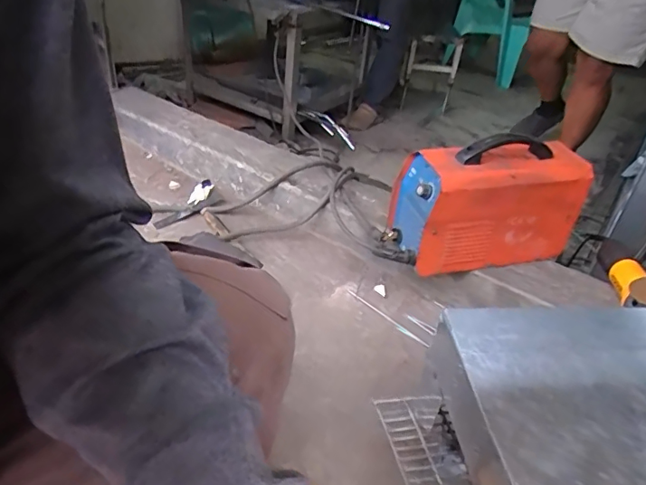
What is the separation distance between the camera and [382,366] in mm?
905

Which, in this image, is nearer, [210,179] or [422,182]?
[422,182]

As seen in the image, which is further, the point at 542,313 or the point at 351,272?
the point at 351,272

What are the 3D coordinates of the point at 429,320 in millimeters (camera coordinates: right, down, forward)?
(209, 154, 994)

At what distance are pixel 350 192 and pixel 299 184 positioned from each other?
0.405 ft

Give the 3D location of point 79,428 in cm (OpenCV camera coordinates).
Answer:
(-11.2, 8.6, 23.2)

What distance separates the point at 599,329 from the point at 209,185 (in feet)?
3.165

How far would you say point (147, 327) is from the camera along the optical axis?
0.850 ft

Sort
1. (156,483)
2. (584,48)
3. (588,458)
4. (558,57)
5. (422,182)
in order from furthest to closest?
(558,57) > (584,48) > (422,182) > (588,458) > (156,483)

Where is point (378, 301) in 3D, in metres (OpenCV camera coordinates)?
(0.114, 0.121, 1.034)

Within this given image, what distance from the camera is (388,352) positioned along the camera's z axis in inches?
36.30

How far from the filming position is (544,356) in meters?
0.565

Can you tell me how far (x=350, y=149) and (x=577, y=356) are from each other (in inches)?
61.20

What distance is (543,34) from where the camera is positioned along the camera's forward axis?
186.8 centimetres

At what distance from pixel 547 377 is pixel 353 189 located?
694mm

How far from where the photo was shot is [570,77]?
6.222ft

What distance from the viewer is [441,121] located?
2.460 meters

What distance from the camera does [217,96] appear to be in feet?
7.498

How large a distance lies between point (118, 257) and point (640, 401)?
0.543m

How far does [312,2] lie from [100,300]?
189.5cm

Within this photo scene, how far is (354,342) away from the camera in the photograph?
935 millimetres

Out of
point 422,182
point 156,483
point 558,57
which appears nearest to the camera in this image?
point 156,483

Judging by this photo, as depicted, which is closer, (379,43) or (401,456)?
(401,456)
